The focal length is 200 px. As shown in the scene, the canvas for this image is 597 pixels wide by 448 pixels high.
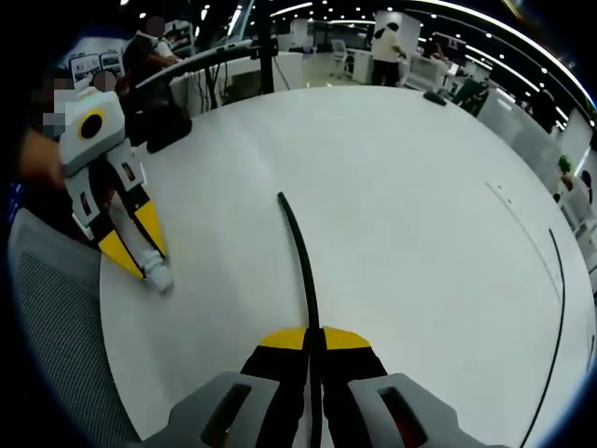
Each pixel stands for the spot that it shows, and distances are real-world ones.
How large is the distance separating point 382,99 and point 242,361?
586mm

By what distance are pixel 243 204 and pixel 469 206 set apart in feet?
0.924

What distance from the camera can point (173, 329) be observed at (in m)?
0.118

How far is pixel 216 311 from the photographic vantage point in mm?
130

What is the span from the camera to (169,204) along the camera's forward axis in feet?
0.624

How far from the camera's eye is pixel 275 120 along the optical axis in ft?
0.973

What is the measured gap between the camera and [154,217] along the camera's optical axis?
0.430 feet

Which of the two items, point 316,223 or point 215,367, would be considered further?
point 316,223

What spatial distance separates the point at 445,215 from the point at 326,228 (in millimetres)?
143

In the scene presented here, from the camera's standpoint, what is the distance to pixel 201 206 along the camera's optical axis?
0.615ft

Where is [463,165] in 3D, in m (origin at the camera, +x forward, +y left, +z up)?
(0.255, -0.278, 0.117)

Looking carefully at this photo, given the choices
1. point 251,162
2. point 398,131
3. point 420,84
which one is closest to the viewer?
point 251,162

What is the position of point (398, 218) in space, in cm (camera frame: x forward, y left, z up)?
(18.1, -9.2, 1.3)

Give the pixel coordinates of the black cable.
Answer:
(299, 253)

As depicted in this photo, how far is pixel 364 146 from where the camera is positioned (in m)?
0.254

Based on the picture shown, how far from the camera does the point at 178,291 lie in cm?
13.6

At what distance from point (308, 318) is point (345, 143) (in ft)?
0.758

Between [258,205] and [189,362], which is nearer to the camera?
[189,362]
